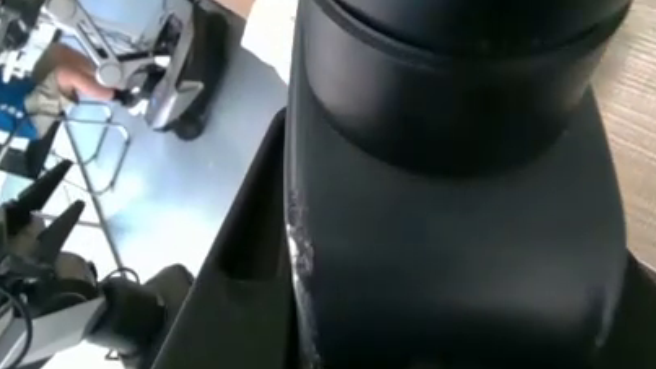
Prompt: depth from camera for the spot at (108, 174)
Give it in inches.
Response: That's 124.4 inches.

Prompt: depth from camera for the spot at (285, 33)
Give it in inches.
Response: That's 23.3 inches.

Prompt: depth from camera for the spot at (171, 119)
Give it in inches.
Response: That's 89.1 inches.

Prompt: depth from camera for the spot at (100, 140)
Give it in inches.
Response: That's 132.6 inches.

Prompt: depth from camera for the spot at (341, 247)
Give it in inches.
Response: That's 2.5 inches.

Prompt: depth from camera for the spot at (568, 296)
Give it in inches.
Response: That's 2.6 inches.

